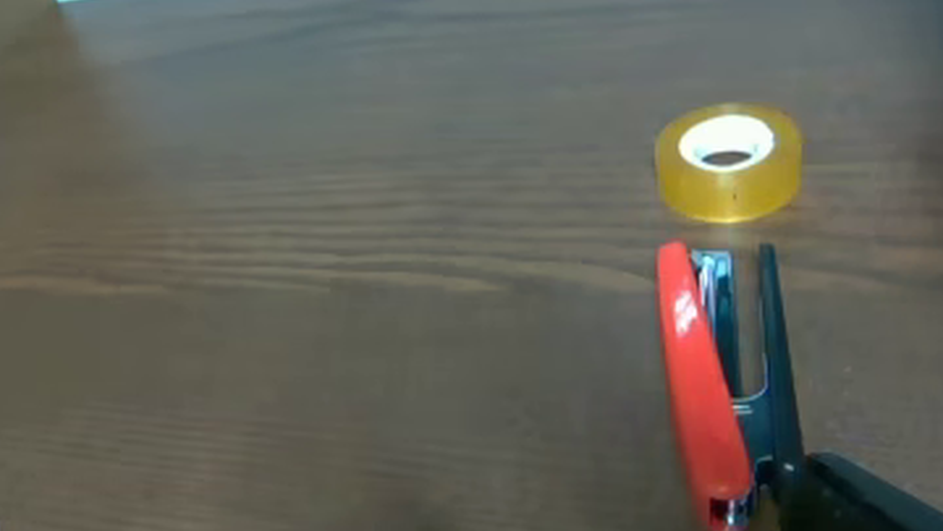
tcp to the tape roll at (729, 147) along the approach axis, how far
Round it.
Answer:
10 inches
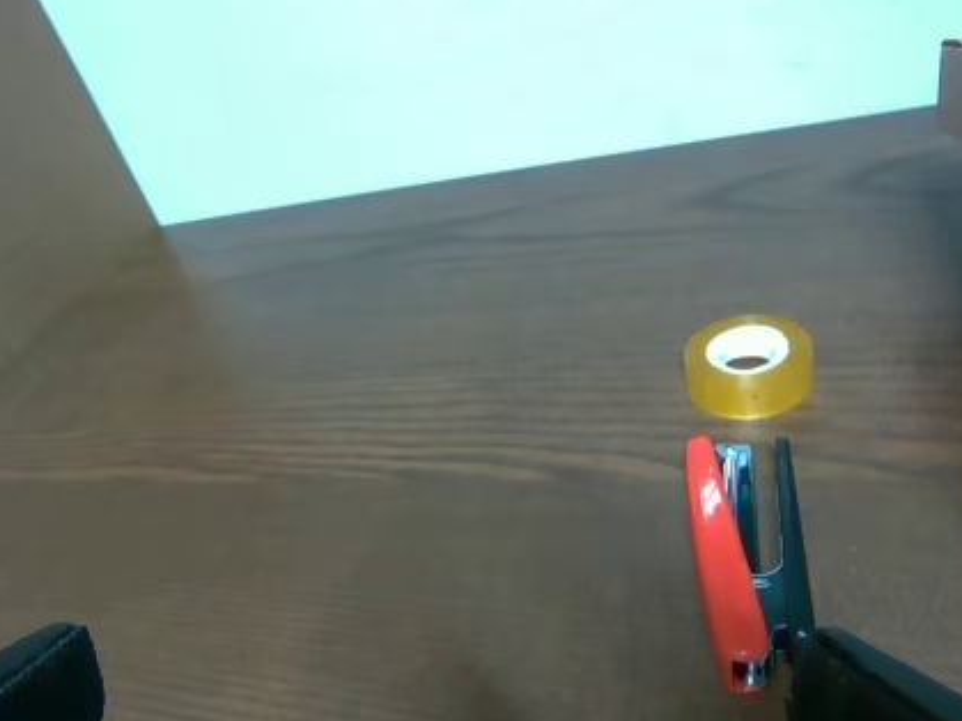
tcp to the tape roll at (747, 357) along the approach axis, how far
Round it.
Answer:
10 inches
